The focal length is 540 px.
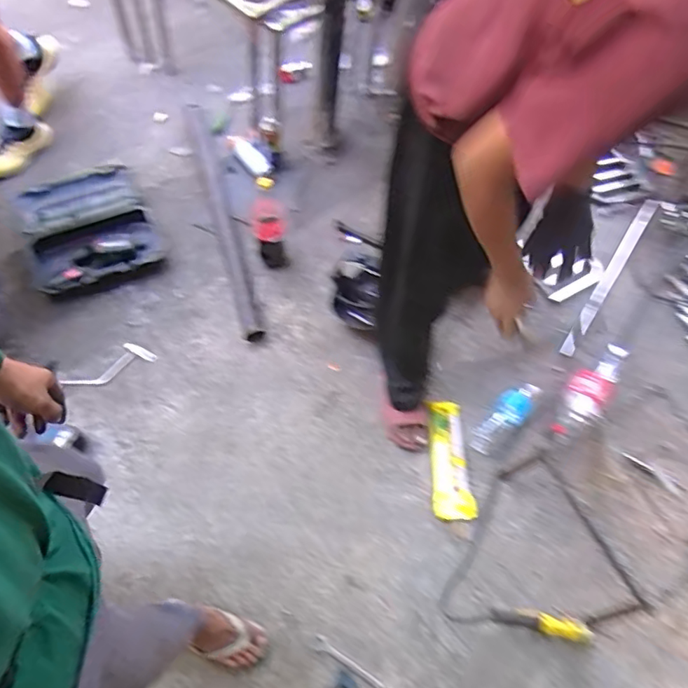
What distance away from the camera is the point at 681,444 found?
1.511m

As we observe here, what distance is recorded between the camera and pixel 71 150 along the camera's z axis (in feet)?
6.502

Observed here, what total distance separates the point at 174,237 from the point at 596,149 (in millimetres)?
1520

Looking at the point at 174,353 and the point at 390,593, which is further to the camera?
the point at 174,353

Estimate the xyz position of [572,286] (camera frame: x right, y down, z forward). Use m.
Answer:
(0.737, -0.184, 1.732)

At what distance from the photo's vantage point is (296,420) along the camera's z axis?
1584 mm

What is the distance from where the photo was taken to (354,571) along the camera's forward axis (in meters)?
1.340

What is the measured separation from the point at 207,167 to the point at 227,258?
15.82 inches

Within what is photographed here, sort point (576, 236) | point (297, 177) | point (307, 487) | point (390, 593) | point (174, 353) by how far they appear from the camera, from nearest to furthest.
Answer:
point (576, 236)
point (390, 593)
point (307, 487)
point (174, 353)
point (297, 177)

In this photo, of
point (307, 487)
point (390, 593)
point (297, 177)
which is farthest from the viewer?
point (297, 177)

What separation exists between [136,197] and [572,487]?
168.0 cm

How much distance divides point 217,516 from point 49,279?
2.812ft

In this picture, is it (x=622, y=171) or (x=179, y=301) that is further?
(x=622, y=171)

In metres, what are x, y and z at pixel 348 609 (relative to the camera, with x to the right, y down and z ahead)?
(0.011, 0.640, 1.294)

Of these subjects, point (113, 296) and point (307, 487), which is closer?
point (307, 487)

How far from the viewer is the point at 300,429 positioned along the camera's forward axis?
1.567 m

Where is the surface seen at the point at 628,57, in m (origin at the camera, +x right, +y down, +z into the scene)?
(0.282, -0.284, 0.533)

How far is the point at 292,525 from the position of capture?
141.0 centimetres

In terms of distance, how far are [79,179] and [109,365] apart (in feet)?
2.585

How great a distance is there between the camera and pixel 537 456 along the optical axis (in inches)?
58.72

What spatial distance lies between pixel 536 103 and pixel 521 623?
3.573ft

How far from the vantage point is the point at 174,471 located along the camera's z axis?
1.446m

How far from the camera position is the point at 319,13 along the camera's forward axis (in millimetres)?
1956
